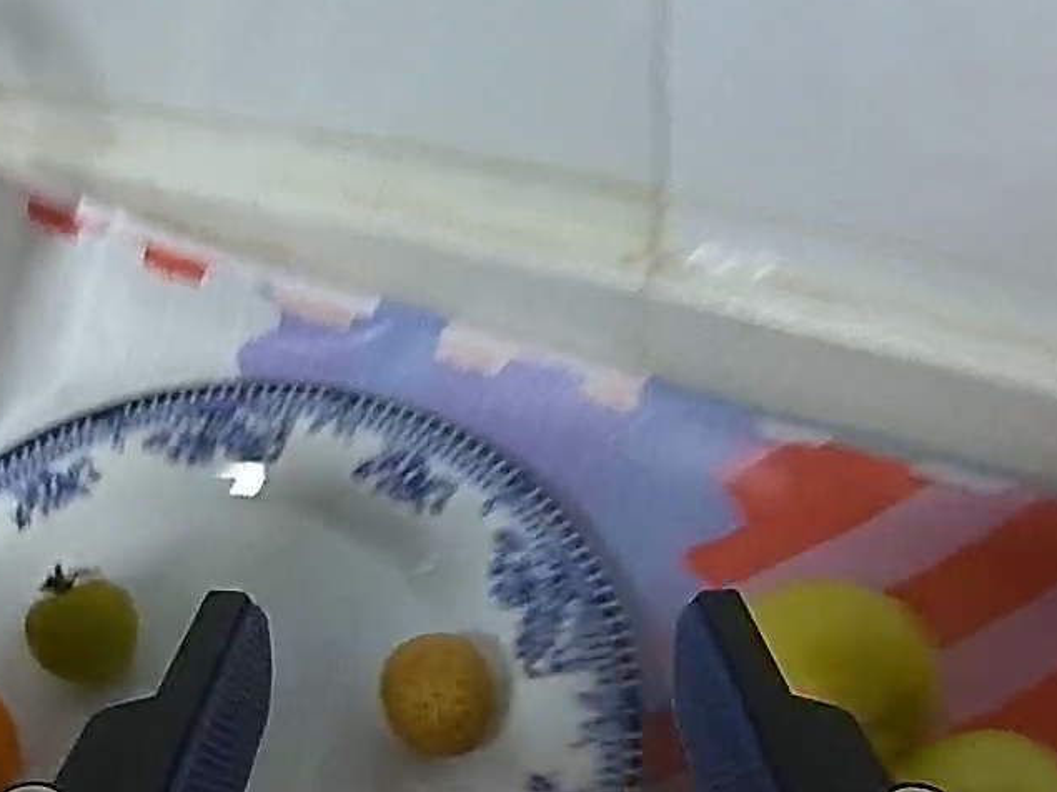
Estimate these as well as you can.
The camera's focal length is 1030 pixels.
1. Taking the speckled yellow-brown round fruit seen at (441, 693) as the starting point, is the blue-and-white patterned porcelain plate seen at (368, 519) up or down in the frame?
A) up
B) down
A
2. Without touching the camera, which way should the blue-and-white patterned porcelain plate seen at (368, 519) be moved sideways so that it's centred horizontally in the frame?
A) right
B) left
A
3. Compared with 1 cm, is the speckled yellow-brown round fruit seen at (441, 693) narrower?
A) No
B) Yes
A
